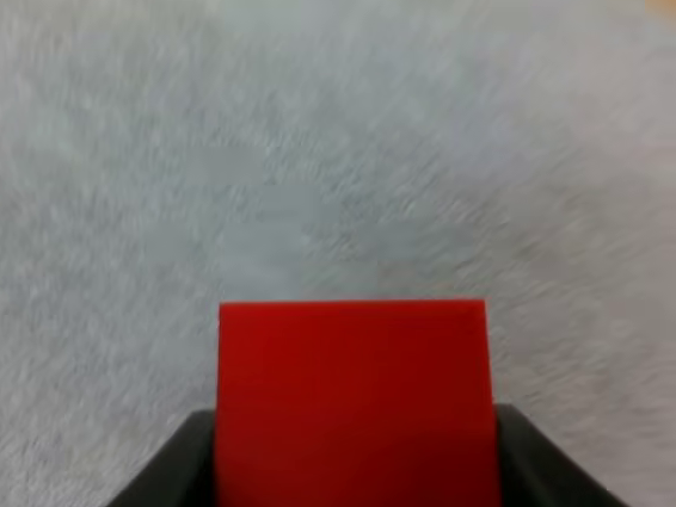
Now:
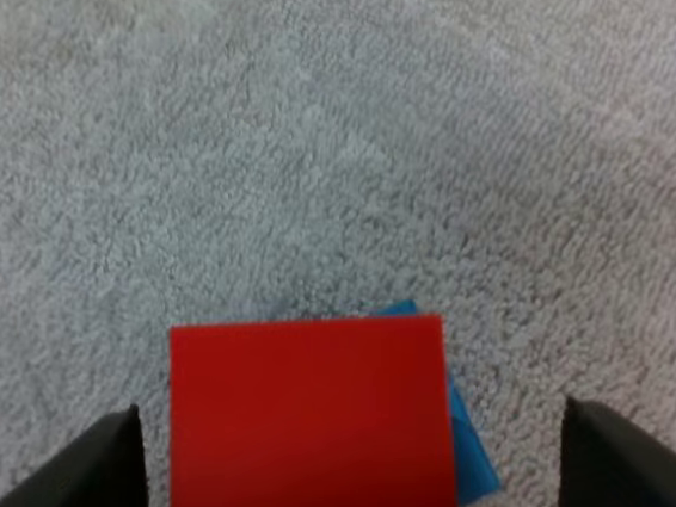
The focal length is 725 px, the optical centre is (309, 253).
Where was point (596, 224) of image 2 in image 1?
out of view
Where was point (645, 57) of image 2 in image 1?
out of view
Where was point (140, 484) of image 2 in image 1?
on the gripper
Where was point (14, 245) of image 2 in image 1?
out of view
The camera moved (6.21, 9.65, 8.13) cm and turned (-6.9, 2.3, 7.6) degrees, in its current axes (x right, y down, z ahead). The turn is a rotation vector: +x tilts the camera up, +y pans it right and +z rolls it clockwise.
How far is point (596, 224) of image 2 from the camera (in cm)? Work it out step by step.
Same point in image 1: out of view, so can't triangulate
Estimated depth ≈ 19.1 cm
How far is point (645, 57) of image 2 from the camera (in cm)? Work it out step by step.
Same point in image 1: out of view, so can't triangulate
Estimated depth ≈ 20.3 cm
